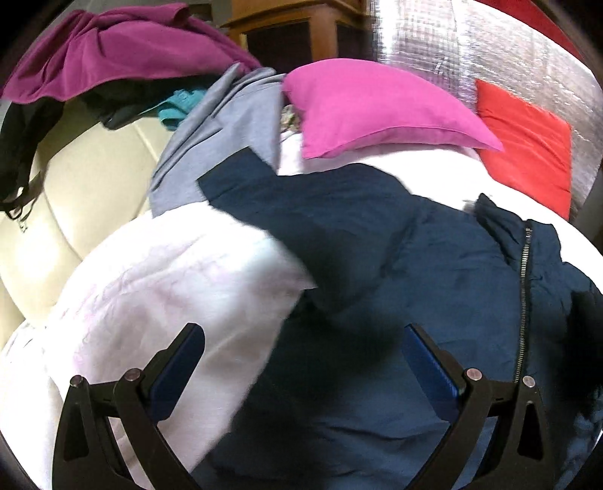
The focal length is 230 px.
Along the camera's viewing axis, pixel (325, 356) is 7 inches out.
Of the two, pixel (415, 116) and pixel (199, 89), the one nearest the camera is pixel (415, 116).
Measured from the camera, pixel (272, 75) is 17 inches away.
From the camera's viewpoint, the closer of pixel (210, 293) and pixel (300, 156) is pixel (210, 293).
